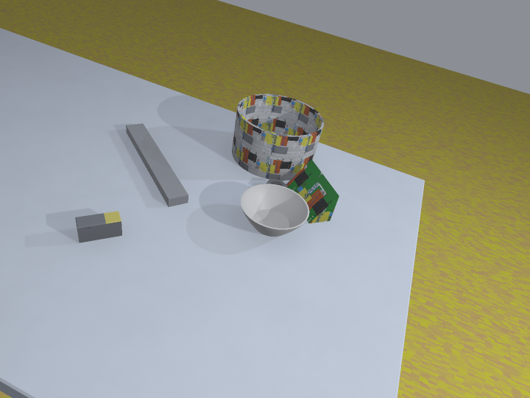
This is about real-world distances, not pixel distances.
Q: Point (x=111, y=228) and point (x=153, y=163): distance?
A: ~15.8 cm
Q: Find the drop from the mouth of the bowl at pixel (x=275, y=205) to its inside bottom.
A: ~3.2 cm
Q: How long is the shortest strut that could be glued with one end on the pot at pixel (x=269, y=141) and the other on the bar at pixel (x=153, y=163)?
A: ~12.1 cm
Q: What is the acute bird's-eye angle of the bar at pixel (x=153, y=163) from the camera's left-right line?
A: ~59 deg
